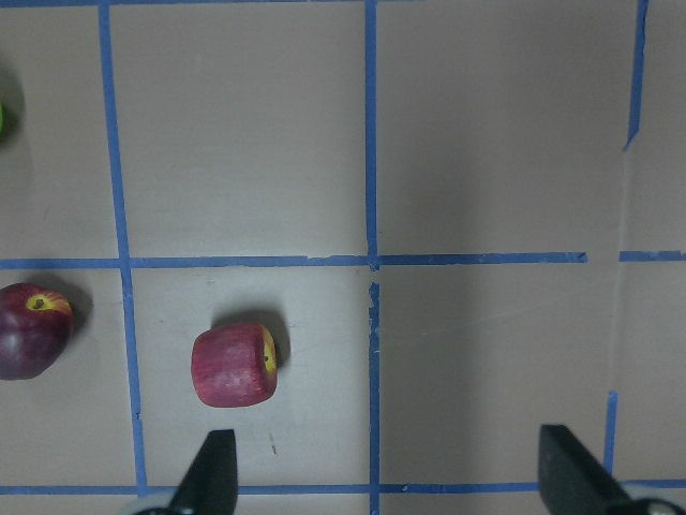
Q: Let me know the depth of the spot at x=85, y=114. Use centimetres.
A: 46.0 cm
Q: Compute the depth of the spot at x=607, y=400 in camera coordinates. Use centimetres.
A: 49.9 cm
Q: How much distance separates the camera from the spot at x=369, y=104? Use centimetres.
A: 45.8 cm
